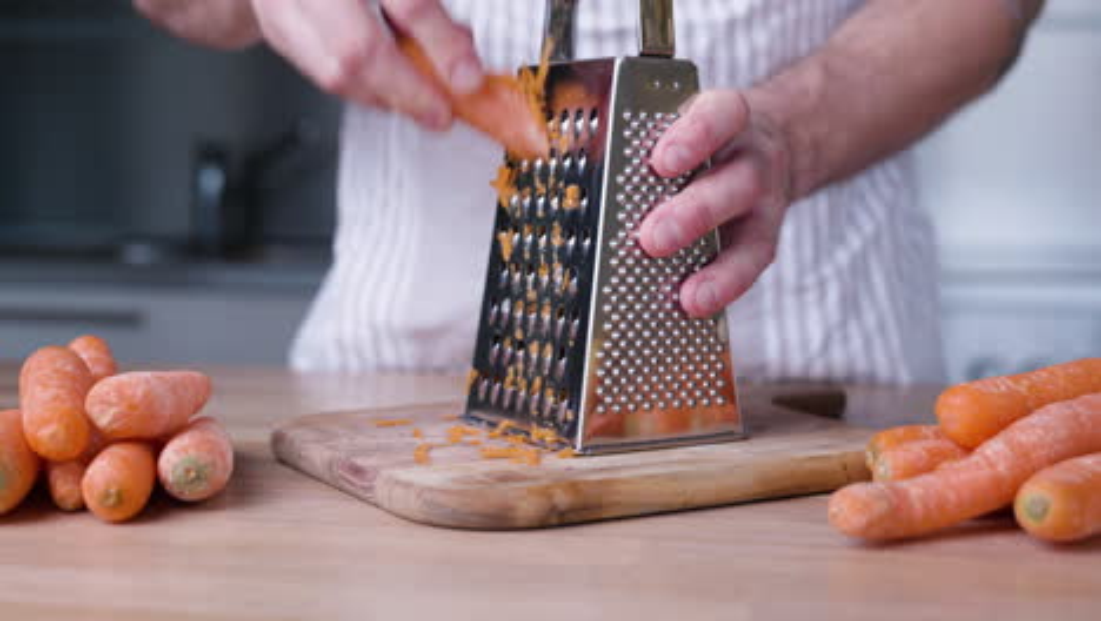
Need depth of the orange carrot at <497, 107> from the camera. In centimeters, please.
~89.1 cm
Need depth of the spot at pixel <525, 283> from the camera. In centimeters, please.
~91.7 cm
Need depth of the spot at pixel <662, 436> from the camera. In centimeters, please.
~86.9 cm
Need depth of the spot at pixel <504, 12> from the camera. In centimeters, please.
~115.8 cm
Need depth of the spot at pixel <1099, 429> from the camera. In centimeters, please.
~78.5 cm
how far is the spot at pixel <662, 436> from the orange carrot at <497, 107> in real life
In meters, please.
~0.173 m
